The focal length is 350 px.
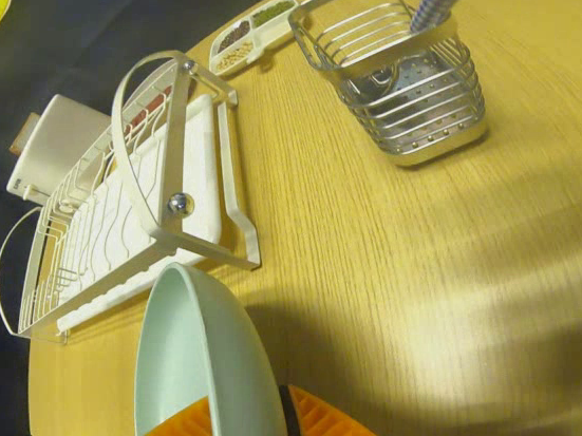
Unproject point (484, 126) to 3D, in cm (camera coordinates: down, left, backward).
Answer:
(-6.6, -11.5, -17.8)

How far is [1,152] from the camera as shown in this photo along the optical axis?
2.319 feet

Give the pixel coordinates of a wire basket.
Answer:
(419, 89)

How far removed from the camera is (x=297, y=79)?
0.332 meters

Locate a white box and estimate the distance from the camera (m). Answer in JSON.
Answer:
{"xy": [55, 146], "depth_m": 0.470}

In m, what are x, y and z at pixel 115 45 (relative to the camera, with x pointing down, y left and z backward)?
(-0.453, 0.368, -0.604)

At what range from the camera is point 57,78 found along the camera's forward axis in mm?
617

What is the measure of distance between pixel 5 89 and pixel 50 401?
81.2cm

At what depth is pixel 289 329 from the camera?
20.7cm

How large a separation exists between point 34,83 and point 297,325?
861 millimetres

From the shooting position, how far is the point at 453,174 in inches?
7.45

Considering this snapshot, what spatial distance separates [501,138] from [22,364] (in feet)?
3.731

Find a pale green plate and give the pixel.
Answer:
[208, 368]

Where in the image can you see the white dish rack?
[134, 200]

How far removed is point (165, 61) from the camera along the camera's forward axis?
2.221 ft

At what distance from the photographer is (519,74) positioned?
185 millimetres

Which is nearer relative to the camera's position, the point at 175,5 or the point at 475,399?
the point at 475,399

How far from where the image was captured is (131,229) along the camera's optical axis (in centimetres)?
37.0

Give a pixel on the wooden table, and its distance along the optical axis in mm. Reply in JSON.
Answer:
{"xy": [525, 231], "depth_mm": 148}

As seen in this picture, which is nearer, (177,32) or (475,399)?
(475,399)

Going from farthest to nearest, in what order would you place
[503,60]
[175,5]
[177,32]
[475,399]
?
[177,32] → [175,5] → [503,60] → [475,399]

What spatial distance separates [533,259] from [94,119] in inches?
27.69
